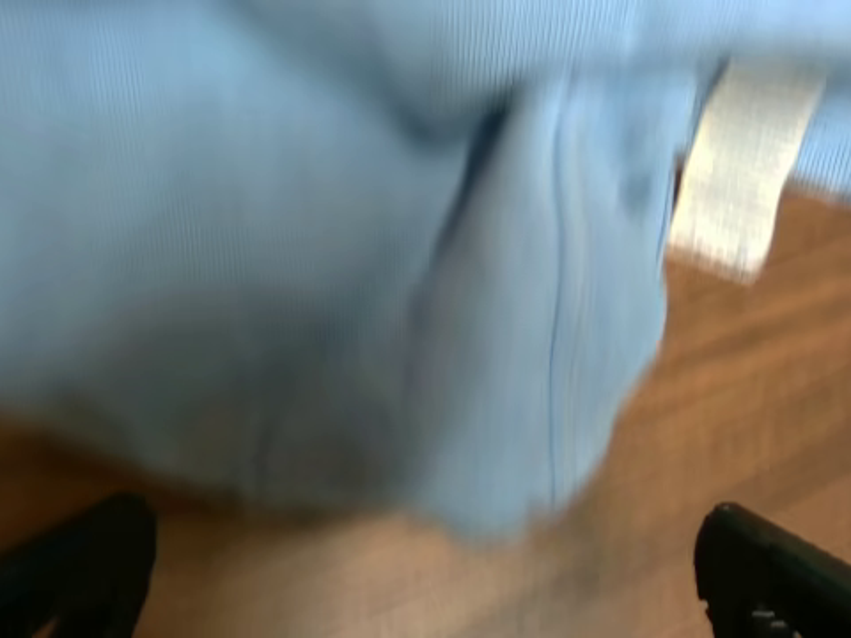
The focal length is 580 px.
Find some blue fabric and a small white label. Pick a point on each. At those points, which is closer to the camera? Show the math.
Blue fabric: pixel (265, 224), depth: about 10.9 cm
Small white label: pixel (766, 96), depth: about 13.0 cm
Comparison: 10.9 < 13.0
Closer: blue fabric
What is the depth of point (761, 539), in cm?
7.9
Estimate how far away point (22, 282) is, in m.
0.100
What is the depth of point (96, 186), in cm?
10.2
